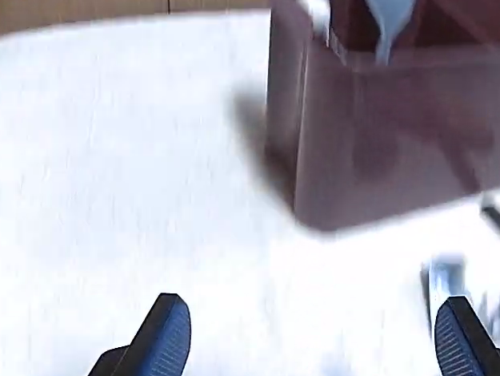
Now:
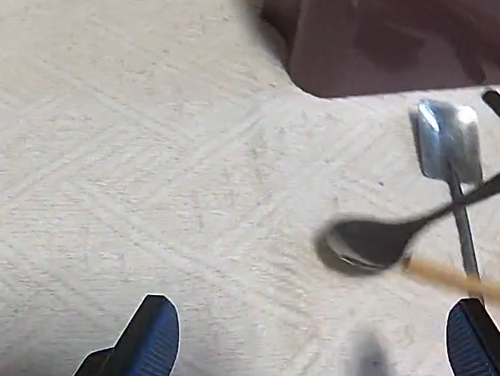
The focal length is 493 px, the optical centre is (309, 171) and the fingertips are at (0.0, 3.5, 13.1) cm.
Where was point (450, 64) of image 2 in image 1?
[446, 179]
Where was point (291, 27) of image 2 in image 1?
[292, 168]
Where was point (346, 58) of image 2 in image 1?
[345, 193]
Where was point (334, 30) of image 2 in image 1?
[330, 172]
